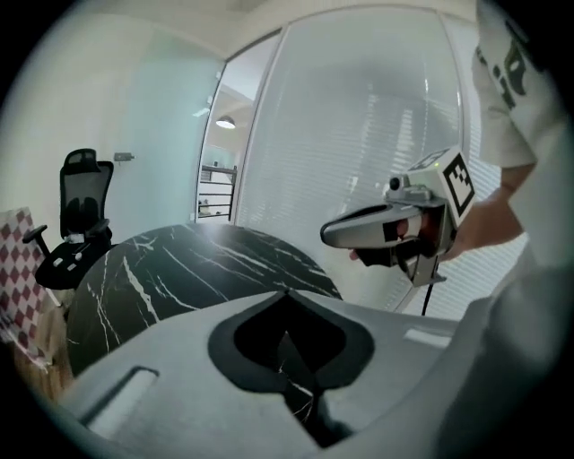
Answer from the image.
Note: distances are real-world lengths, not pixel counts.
I'm wondering how far point (314, 223) is from point (394, 276).
417 millimetres.
Measure point (172, 220) to point (175, 241), straight line.
1317 millimetres.
Looking at this photo, what's the depth of point (172, 220)?
1344 millimetres.
So which is further, point (394, 276) or point (314, 223)?
Point (314, 223).
I want to know how far point (400, 301) is from point (361, 160).
612 millimetres.
